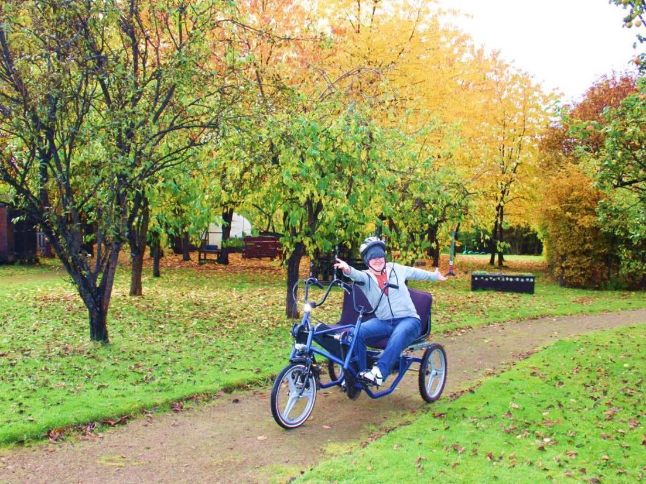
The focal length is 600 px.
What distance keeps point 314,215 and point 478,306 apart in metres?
6.07

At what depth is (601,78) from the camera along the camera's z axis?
34197 millimetres

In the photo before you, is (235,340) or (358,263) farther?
(358,263)

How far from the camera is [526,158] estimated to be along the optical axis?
2508 cm

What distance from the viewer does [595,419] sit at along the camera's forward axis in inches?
249

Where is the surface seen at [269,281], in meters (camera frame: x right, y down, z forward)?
(-1.77, 1.32, 19.85)

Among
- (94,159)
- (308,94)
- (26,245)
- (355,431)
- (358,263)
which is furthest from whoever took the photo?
(26,245)

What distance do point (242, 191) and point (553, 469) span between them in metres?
7.05

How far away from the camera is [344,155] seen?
9.69 m

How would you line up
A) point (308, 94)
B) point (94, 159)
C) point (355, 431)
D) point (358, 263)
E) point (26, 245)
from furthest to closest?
point (26, 245) → point (358, 263) → point (308, 94) → point (94, 159) → point (355, 431)

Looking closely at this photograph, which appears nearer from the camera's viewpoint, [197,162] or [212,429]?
[212,429]

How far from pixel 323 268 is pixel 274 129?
36.8 feet

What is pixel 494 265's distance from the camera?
3104cm

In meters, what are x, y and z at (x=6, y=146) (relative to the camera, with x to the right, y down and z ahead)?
(-4.76, -1.45, 8.95)

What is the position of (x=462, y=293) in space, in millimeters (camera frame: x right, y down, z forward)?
(4256, 1568, 18281)

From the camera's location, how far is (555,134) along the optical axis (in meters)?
32.3

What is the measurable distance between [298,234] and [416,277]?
4.85 metres

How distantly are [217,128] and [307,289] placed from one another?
4.15 meters

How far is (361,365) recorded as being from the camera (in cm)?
621

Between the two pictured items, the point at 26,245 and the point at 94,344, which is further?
the point at 26,245

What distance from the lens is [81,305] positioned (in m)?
12.9

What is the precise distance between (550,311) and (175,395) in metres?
10.9

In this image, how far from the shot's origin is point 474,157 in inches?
835
